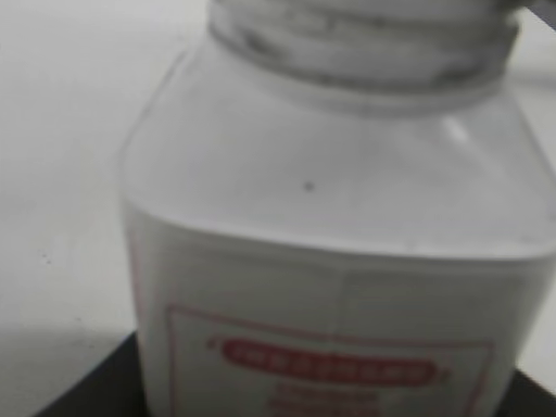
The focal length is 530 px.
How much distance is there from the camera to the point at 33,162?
0.206 meters

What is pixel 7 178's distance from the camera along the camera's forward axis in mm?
196

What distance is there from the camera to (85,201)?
19.4cm

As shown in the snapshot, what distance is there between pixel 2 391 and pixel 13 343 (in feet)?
0.046

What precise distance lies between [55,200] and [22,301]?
0.047m

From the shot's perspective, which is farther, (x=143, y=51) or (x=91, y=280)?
(x=143, y=51)

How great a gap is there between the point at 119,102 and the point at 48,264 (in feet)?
0.368

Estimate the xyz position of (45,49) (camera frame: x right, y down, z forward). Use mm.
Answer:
(-124, -85, 285)

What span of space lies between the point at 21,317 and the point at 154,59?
182 mm

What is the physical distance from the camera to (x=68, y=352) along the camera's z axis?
14.4 centimetres

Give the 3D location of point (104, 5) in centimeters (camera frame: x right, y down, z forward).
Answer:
(-11.2, -13.1, 34.4)

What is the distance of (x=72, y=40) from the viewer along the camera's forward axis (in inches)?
11.72

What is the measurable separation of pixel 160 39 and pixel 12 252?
18.5cm

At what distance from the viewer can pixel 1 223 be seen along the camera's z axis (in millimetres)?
178

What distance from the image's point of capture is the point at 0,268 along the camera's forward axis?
6.41 inches

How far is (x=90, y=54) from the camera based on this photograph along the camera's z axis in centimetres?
28.7

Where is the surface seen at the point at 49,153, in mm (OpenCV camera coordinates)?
(-90, -22, 212)

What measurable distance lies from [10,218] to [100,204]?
0.095 feet

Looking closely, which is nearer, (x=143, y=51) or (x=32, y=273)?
(x=32, y=273)

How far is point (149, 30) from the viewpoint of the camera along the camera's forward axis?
323 mm
